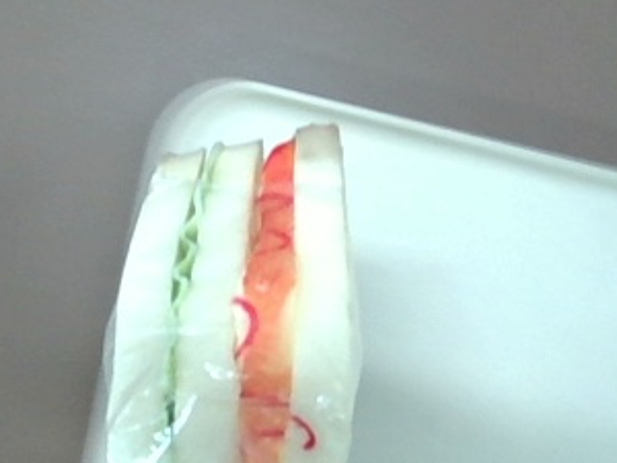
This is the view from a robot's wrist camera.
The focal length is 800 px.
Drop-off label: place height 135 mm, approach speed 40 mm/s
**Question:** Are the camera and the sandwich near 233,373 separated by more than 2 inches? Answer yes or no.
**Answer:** Yes

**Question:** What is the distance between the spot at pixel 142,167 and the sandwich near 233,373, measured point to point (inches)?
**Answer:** Around 8.2 inches

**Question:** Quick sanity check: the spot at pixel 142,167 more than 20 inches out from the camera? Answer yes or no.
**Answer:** No

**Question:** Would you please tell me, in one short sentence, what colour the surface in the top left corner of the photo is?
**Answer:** The surface there is grey.

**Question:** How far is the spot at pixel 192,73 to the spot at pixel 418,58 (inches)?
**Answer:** Around 3.7 inches

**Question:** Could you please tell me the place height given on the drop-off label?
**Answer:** 135 mm

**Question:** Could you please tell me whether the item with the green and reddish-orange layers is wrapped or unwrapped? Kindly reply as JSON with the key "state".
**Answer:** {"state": "wrapped"}

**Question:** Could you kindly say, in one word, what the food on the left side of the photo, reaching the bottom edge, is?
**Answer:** Sandwich

